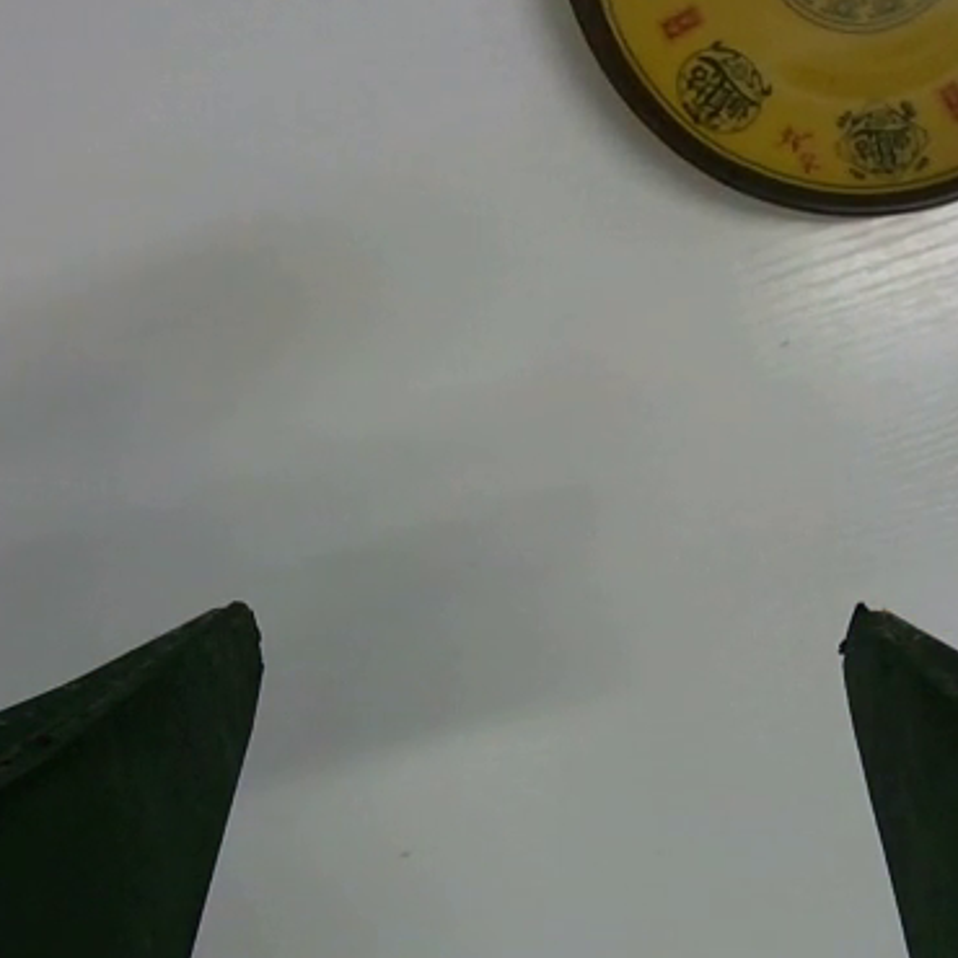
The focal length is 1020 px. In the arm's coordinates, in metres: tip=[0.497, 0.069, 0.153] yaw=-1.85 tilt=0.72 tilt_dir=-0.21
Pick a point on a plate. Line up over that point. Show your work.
Plate: at (863, 50)
Going straight down, the gripper lands at: (599, 497)
Gap right in the picture ≈ 0.068 m
Gap up in the picture ≈ 0.114 m
Picture right, in the arm's axes = (cos(yaw), sin(yaw)) = (cos(-1.85), sin(-1.85)) = (-0.276, -0.961)
Picture up, in the arm's axes = (-sin(yaw), cos(yaw)) = (0.961, -0.276)
Move = gap right × picture right + gap up × picture up = 0.068 × (-0.276, -0.961) + 0.114 × (0.961, -0.276) = (0.091, -0.097) m
Goal = tip + move = (0.497, 0.069) + (0.091, -0.097) = (0.588, -0.028) m
Length of the move = √(0.091² + (-0.097)²) = 0.133 m
Lined up before moving (within 0.02 m)? 0.133 ≥ 0.02, so no
